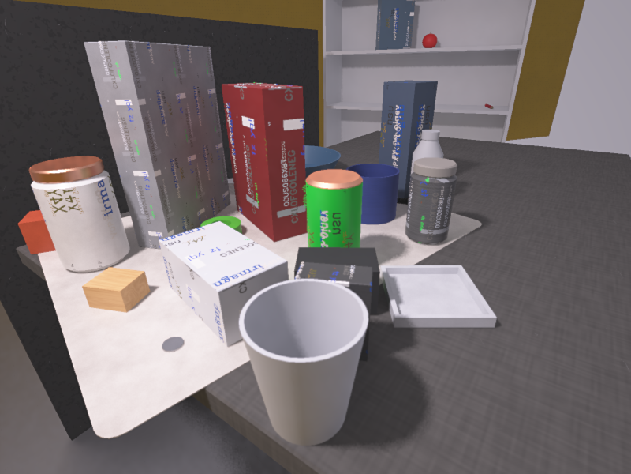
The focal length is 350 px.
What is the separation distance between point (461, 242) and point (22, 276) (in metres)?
0.917

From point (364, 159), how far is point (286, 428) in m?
0.830

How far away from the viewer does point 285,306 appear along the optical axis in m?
0.271

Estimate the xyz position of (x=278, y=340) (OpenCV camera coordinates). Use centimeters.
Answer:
(-2.9, 8.0, 27.5)

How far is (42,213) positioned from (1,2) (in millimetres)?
533

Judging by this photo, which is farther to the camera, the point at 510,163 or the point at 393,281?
the point at 510,163

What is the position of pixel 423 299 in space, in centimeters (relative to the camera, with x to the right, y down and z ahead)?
(12.0, 6.9, 38.9)

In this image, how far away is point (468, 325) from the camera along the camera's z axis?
13.82 inches

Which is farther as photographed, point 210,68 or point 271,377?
point 210,68

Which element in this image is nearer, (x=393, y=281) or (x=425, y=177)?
(x=393, y=281)

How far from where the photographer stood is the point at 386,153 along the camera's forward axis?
2.242 feet

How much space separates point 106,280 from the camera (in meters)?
0.390

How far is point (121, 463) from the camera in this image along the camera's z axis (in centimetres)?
92.1

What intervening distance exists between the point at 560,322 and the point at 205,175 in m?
0.520

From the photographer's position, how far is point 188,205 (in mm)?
540

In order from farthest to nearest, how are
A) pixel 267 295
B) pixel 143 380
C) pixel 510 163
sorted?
pixel 510 163 → pixel 143 380 → pixel 267 295

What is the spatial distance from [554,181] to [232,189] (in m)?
0.694

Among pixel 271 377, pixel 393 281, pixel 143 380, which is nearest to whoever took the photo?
pixel 271 377

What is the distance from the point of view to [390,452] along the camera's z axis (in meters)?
0.242

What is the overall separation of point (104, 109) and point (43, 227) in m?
0.201

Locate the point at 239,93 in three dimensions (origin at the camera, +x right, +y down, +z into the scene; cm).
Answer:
(-10.8, -20.3, 50.0)

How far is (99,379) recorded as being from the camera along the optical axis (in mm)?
302

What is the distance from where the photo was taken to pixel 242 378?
0.302m
